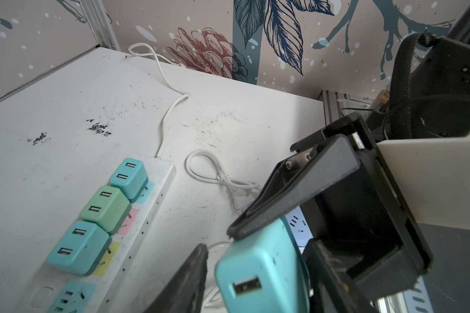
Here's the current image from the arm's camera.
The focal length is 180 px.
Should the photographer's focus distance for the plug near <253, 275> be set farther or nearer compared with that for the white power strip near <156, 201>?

Nearer

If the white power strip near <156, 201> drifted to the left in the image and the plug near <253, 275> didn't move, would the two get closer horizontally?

No

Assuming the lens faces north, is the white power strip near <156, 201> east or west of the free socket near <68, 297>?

East

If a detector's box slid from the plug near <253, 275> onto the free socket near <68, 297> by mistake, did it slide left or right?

Left

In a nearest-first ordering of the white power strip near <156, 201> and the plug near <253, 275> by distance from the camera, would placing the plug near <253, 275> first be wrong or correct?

Correct

